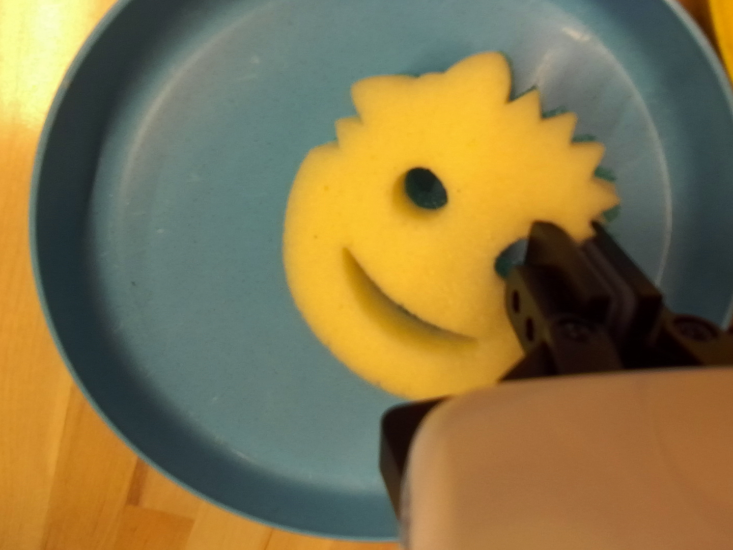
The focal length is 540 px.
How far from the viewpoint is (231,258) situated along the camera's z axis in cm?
20.8

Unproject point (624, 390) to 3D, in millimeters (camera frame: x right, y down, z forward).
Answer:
(36, 16, 78)

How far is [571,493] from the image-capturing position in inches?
2.54

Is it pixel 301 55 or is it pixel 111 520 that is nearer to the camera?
pixel 301 55

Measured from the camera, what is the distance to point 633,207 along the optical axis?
0.21 m

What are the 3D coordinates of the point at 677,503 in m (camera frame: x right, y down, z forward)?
(0.035, 0.026, 0.063)

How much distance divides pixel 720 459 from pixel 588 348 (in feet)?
0.14

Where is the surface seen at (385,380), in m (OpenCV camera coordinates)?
(0.006, 0.033, 0.172)

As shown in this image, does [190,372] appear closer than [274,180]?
No

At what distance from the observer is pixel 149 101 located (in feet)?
0.59

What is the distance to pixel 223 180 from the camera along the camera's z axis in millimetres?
194

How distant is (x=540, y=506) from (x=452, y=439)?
13mm

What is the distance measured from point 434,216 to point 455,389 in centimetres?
5.5

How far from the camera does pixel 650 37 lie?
0.17m

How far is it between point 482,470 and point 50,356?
217 millimetres

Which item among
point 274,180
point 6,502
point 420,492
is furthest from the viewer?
point 6,502

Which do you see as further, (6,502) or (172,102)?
(6,502)

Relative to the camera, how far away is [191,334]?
22.1cm

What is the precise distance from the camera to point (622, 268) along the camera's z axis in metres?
0.13

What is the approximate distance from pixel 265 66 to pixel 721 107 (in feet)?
0.48

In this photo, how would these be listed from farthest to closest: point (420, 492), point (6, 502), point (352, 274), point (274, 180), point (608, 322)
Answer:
point (6, 502) > point (274, 180) > point (352, 274) > point (608, 322) > point (420, 492)

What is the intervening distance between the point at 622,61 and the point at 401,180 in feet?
0.30

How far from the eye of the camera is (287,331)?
0.22 meters
